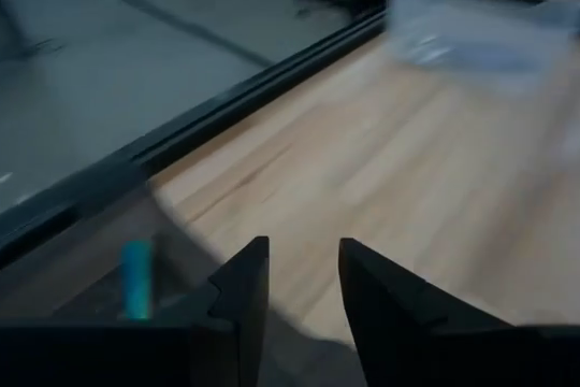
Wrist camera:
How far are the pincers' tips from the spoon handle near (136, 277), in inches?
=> 6.8
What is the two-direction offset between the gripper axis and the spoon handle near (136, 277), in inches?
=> 4.3 left, 3.1 down
